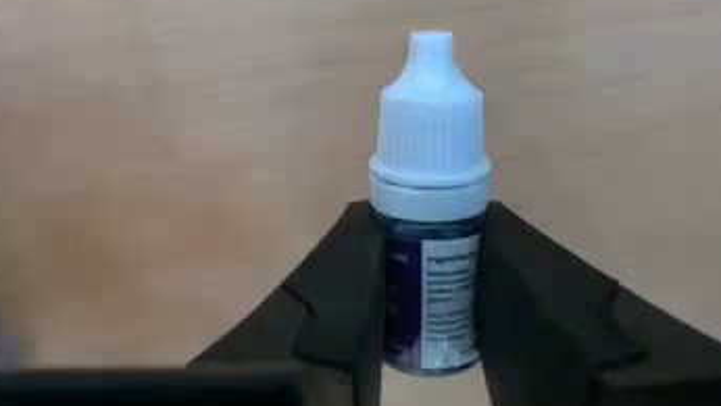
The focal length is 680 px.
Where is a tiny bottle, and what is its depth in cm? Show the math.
Pixel: (428, 161)
Edges: (430, 32), (430, 373)
Span in pixels = 373 − 32 = 341 px
Real span ≈ 4.8 cm
Distance = focal length × real span / span in pixels = 680 × 4.8 / 341 = 9.6 cm
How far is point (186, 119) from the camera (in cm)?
12.8
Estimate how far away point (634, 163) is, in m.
0.12
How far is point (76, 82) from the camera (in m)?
0.13
